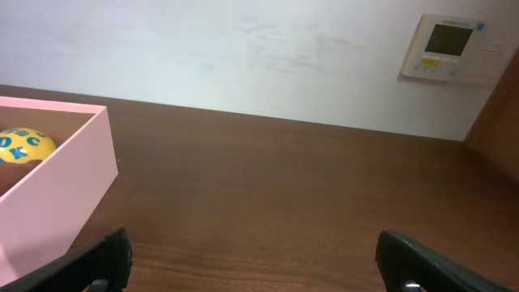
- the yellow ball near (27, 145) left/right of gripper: Left.
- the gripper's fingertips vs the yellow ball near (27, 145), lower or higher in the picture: Lower.
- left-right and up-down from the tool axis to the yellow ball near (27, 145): Left: 255 millimetres, then down: 49 millimetres.
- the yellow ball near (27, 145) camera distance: 289 millimetres.
